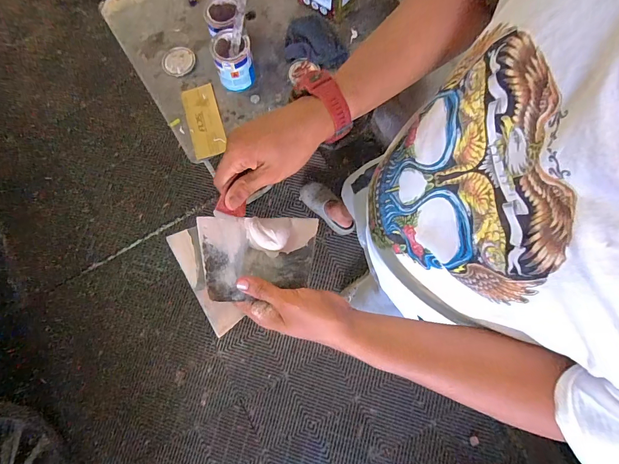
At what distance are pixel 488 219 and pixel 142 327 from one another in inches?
59.78

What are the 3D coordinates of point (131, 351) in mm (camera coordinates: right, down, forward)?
(-769, 513, 1423)

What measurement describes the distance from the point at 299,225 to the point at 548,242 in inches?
9.60

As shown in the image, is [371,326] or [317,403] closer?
[371,326]

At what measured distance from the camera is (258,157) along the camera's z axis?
360 millimetres

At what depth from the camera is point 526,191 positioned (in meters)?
0.253

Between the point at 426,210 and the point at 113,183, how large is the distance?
166.2 cm

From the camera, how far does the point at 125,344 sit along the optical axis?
1.424 meters

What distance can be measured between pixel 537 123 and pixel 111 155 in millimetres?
1843

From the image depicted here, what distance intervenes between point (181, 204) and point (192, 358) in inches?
27.36

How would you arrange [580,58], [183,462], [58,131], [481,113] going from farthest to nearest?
[58,131]
[183,462]
[481,113]
[580,58]

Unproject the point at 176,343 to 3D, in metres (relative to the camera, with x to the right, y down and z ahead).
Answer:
(-0.570, 0.475, 1.431)

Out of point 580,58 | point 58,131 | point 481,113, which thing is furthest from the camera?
point 58,131

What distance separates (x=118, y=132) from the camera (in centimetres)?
167.6

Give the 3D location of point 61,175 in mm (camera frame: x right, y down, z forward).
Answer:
(-1277, -291, 1666)

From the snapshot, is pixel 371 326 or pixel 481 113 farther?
pixel 371 326

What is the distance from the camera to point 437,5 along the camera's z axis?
1.188ft

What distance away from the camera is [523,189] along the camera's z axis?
255 mm

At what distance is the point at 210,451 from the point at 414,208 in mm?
1399

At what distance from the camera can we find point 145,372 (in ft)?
4.624

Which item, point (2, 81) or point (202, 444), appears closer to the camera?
point (202, 444)

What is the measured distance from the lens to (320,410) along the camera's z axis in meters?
1.367

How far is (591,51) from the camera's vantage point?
207mm
